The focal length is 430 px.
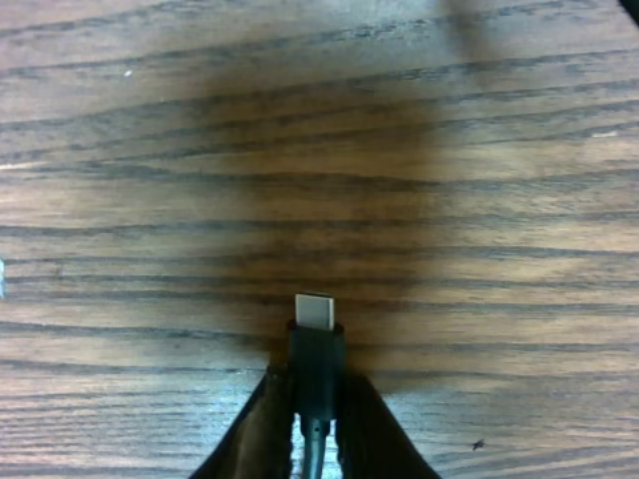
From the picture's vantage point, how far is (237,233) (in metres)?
0.09

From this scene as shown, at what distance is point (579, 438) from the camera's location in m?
0.10

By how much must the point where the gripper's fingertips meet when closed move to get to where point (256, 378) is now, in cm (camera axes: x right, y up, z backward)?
(-1.6, 0.3, -0.2)

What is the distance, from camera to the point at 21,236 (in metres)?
0.09

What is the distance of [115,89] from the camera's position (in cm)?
8.0

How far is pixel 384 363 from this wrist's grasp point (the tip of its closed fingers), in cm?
1.4

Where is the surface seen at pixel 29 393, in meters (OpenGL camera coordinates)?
(-0.066, -0.035, -0.099)

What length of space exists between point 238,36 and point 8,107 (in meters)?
0.04

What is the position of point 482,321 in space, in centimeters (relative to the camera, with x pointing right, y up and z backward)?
(3.5, -1.8, -9.2)

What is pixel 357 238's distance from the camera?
3.44 inches

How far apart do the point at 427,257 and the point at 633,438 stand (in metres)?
0.07

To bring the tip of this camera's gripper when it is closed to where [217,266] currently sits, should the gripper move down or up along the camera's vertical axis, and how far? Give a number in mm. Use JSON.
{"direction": "up", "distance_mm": 29}

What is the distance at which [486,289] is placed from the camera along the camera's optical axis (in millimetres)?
90

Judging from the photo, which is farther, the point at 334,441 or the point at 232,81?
the point at 334,441

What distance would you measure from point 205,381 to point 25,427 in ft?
0.15

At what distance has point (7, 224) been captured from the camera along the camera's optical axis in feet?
0.29

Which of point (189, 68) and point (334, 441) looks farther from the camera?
point (334, 441)

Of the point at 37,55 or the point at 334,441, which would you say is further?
the point at 334,441

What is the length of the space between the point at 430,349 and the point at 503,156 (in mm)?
43

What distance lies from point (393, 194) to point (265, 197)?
0.03m

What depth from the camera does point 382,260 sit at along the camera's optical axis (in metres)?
0.09

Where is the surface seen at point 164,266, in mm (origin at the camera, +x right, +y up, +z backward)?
(-32, -6, -90)

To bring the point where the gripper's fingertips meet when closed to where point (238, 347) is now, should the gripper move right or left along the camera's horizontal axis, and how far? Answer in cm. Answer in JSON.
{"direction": "left", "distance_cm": 1.9}

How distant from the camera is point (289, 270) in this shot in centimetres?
9.0

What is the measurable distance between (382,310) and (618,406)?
0.200 feet
